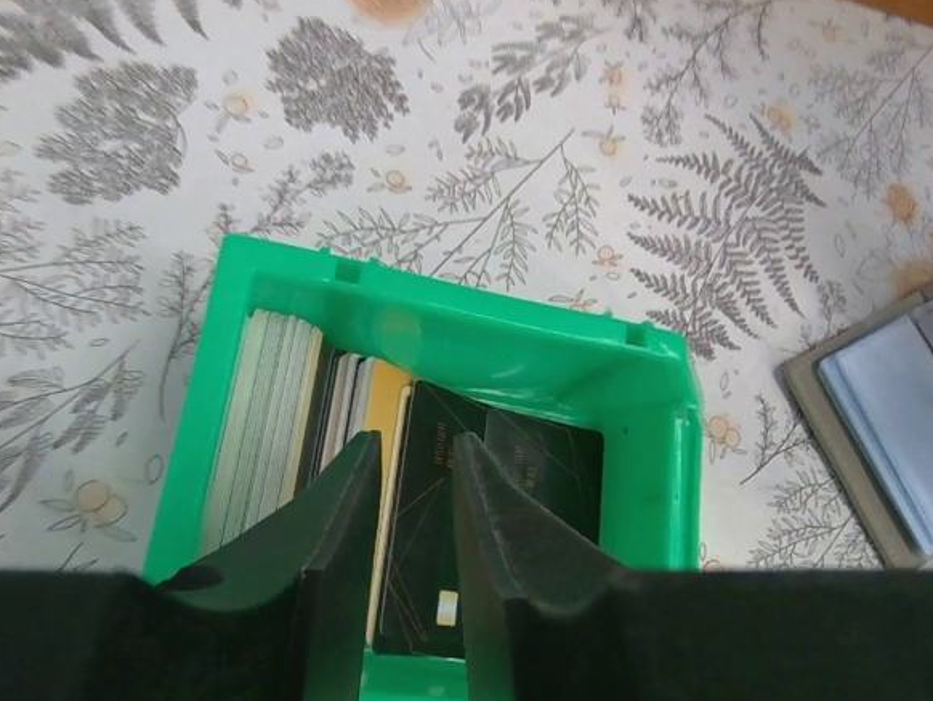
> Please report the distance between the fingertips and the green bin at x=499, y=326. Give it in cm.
6.8 centimeters from the fingertips.
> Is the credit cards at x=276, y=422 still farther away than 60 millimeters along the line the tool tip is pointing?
No
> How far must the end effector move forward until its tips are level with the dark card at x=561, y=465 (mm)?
Approx. 54 millimeters.
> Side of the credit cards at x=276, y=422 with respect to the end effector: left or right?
Left!
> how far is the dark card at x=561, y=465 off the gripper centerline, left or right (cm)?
5.2 centimeters to the right.
